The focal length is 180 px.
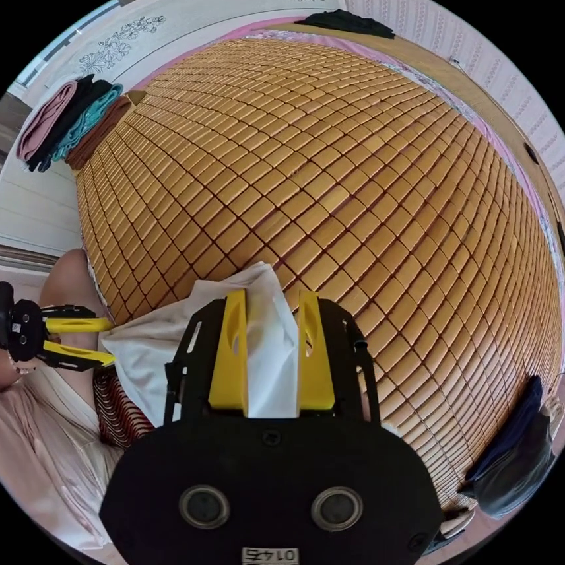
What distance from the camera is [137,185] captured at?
0.214m

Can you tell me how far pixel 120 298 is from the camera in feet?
0.633

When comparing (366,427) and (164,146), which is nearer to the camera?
(366,427)

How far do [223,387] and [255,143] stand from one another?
263 mm

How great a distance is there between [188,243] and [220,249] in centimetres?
4.2

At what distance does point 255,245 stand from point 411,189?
20.4cm

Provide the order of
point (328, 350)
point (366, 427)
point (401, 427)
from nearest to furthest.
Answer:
point (366, 427) < point (328, 350) < point (401, 427)

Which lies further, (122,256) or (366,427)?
(122,256)

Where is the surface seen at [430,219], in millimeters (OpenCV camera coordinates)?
(179, -78, 177)

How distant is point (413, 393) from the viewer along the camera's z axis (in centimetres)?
15.3

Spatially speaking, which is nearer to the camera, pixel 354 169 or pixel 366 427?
pixel 366 427

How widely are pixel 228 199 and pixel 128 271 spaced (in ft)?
0.538

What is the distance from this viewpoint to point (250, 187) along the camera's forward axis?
0.194 metres

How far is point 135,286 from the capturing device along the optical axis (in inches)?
7.56

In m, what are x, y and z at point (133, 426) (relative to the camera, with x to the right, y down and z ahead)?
(-0.296, 0.285, 0.223)

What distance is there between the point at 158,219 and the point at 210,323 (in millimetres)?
196

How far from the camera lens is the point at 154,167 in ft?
0.703

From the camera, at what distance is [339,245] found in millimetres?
181

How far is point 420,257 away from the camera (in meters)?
0.173

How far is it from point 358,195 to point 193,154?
225 millimetres

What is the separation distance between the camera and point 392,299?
6.68 inches

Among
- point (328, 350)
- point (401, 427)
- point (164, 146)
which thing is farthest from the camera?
point (164, 146)

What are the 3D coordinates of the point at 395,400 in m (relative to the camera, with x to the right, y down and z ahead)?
(0.123, 0.124, 0.154)
